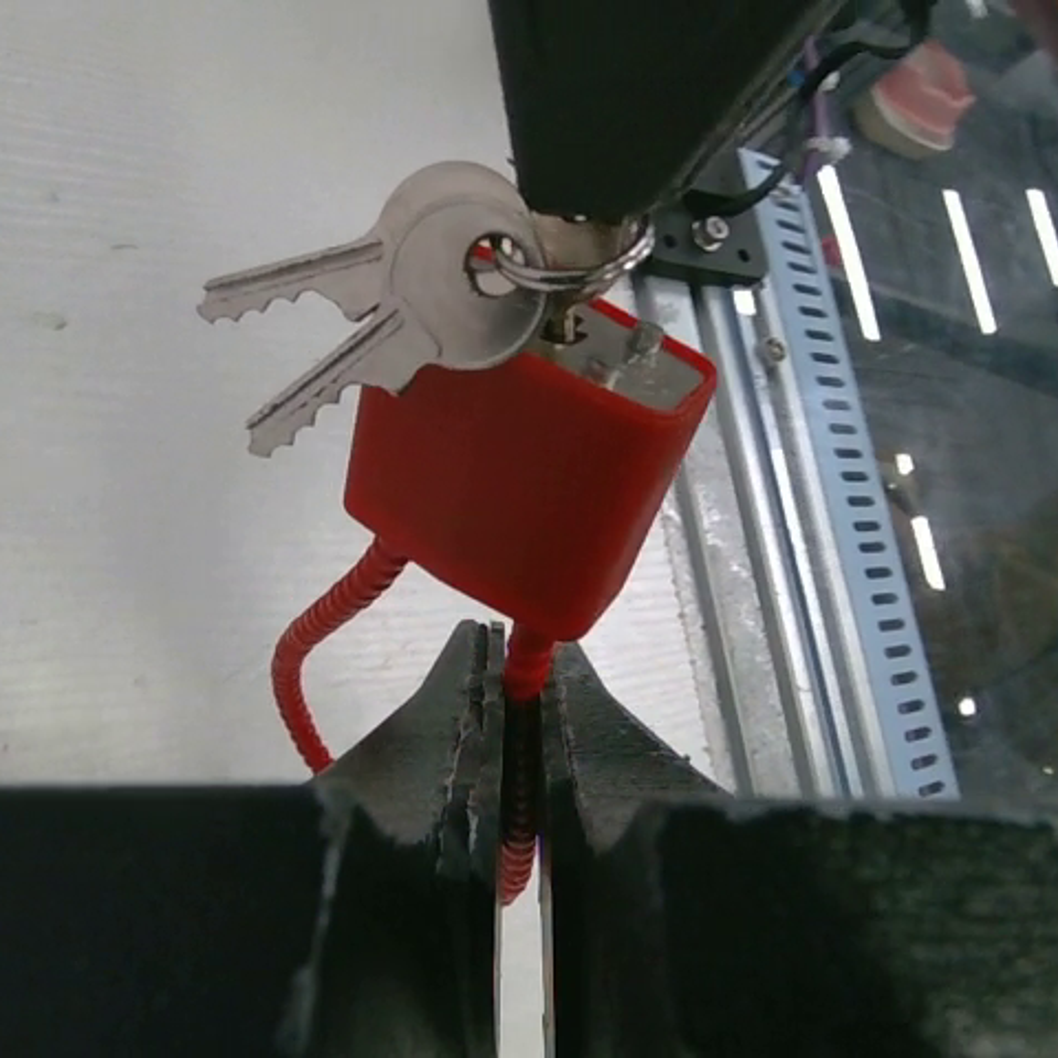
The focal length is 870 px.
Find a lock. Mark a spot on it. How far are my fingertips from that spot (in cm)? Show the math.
Where the fingertips would meet: pixel (524, 642), depth ≈ 14.9 cm
Lock: pixel (519, 474), depth ≈ 7.6 cm
Forward = object depth - fingertip depth = 7.6 - 14.9 = -7.3 cm
Right of the fingertips ≈ 0.0 cm
Down from the fingertips ≈ -2.4 cm
Distance = sqrt(forward^2 + right^2 + down^2) = sqrt((-7.3)^2 + 0.0^2 + (-2.4)^2) = 7.7 cm
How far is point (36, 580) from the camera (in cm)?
19.9
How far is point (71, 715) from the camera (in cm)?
19.6
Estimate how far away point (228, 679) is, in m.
0.215
